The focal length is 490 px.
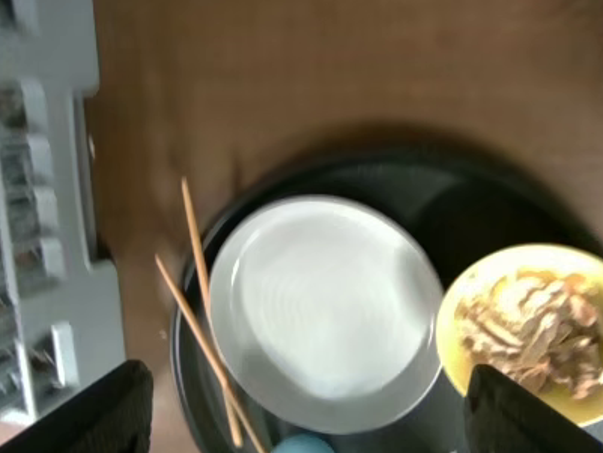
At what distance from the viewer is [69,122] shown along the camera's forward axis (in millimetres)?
388

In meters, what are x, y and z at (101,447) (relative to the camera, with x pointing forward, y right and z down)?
(0.076, -0.031, 0.034)

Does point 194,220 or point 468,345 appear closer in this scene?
point 468,345

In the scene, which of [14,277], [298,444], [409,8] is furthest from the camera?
[298,444]

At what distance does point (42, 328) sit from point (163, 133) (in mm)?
181

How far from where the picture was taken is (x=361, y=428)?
0.401 m

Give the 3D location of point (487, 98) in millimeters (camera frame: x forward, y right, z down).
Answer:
(327, 127, -87)

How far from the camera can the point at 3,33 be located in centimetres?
33.1

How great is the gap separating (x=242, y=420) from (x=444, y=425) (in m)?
0.170

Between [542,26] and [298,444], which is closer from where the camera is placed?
[542,26]

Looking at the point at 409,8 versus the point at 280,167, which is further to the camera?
the point at 280,167

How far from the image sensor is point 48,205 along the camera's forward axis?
38.1cm

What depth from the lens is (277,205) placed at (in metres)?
0.366

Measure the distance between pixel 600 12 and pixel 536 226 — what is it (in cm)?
14.0

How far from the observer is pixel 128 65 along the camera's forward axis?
412mm

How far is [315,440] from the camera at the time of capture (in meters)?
0.415

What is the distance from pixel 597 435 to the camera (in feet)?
1.127

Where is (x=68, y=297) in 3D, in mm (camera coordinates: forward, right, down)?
(398, -189, 57)

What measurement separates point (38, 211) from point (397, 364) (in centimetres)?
30.4

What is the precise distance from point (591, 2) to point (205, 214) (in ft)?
1.040

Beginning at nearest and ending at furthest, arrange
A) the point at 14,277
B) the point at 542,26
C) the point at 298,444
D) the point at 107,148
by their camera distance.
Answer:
the point at 542,26, the point at 14,277, the point at 298,444, the point at 107,148

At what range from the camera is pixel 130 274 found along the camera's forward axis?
0.453 metres

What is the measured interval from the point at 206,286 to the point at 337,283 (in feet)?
0.364
